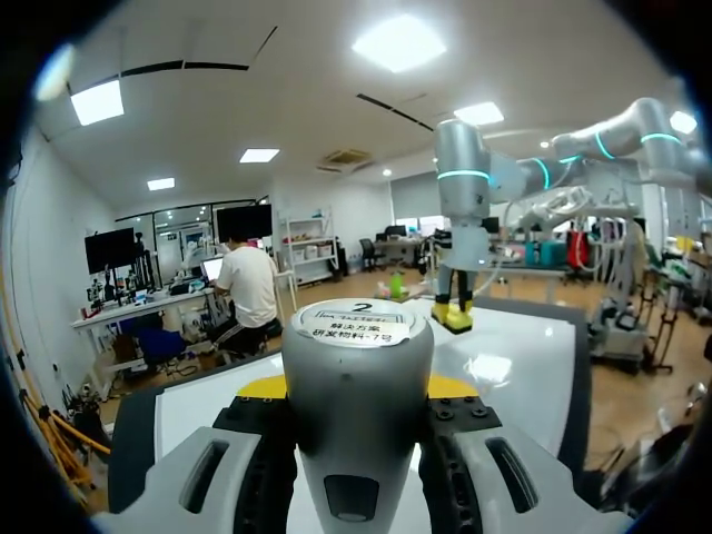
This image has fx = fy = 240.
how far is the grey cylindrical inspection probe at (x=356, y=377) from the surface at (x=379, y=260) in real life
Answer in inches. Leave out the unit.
240.1
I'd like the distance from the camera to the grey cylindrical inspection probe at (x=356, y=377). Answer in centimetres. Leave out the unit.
6.2
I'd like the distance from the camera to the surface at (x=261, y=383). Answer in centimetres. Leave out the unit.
8.8
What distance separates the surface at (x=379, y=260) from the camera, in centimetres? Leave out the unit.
613.0
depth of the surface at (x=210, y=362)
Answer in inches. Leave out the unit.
64.2
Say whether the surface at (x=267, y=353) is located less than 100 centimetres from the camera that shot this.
yes
